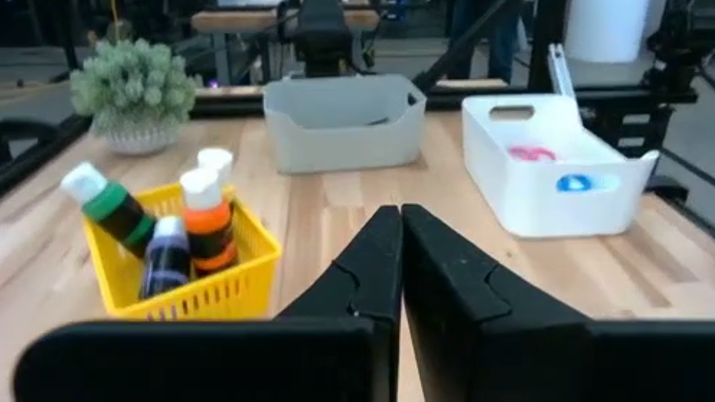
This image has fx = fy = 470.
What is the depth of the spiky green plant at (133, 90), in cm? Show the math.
Real size ~ 11.6 cm
Edge pixels: (127, 40), (138, 129)
Size in pixels = sqrt((138 - 127)**2 + (129 - 40)**2) = 90 px
Distance from the camera = focal length * real size / size in pixels = 470 * 11.6 / 90 = 60.6 cm
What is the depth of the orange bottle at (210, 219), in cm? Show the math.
Real size ~ 3.3 cm
Edge pixels: (185, 225), (231, 215)
Size in pixels = sqrt((231 - 185)**2 + (225 - 215)**2) = 47 px
Distance from the camera = focal length * real size / size in pixels = 470 * 3.3 / 47 = 33.0 cm
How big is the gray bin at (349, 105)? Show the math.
Real size ~ 18.4 cm
Edge pixels: (268, 128), (423, 118)
Size in pixels = sqrt((423 - 268)**2 + (128 - 118)**2) = 155 px
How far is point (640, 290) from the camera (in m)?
0.368
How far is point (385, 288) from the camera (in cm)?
6.6
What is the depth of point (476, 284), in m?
0.067
